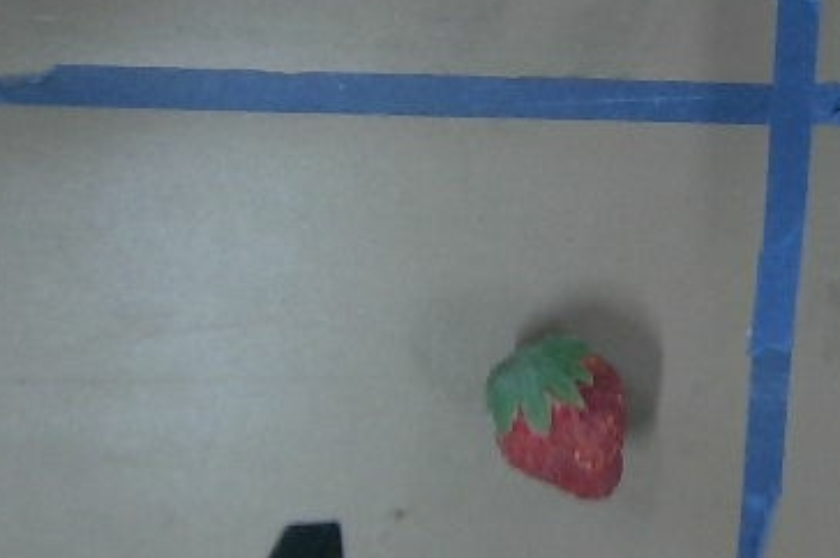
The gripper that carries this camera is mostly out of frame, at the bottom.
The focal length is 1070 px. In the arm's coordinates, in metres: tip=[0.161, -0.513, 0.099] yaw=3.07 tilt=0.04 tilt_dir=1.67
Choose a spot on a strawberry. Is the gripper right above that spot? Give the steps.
Strawberry: pixel (557, 397)
Where the gripper would land: (633, 329)
Error right in the image ≈ -0.018 m
Error up in the image ≈ -0.006 m
Image right, in the arm's axes = (cos(yaw), sin(yaw)) = (cos(3.07), sin(3.07)) = (-0.997, 0.072)
Image up, in the arm's axes = (-sin(yaw), cos(yaw)) = (-0.072, -0.997)
Move = error right * image right + error up * image up = -0.018 * (-0.997, 0.072) + (-0.006) * (-0.072, -0.997) = (0.018, 0.005) m
Target = tip + move = (0.161, -0.513) + (0.018, 0.005) = (0.179, -0.508) m
Length of the move = sqrt(0.018^2 + 0.005^2) = 0.019 m
Lined up (within 0.02 m)? 0.019 < 0.02, so yes
